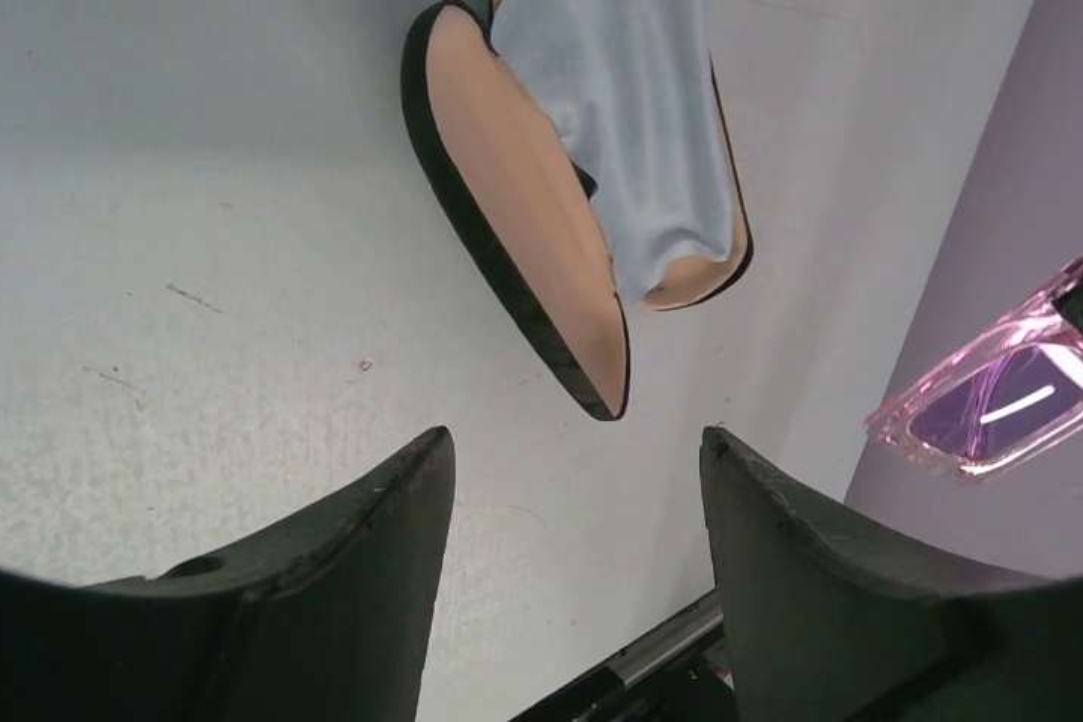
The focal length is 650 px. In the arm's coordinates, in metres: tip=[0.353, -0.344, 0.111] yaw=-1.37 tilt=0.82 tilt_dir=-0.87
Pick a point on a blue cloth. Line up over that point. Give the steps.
Blue cloth: at (640, 121)
Where the gripper would land: (372, 308)
Gap right in the image ≈ 0.118 m
Gap up in the image ≈ 0.045 m
Image right, in the arm's axes = (cos(yaw), sin(yaw)) = (cos(-1.37), sin(-1.37)) = (0.199, -0.980)
Image up, in the arm's axes = (-sin(yaw), cos(yaw)) = (0.980, 0.199)
Move = gap right * image right + gap up * image up = 0.118 * (0.199, -0.980) + 0.045 * (0.980, 0.199) = (0.068, -0.107) m
New position = tip + move = (0.353, -0.344) + (0.068, -0.107) = (0.421, -0.451) m
Distance to move = sqrt(0.068^2 + (-0.107)^2) = 0.127 m
Lined up before moving (within 0.02 m)? 0.127 >= 0.02, so no
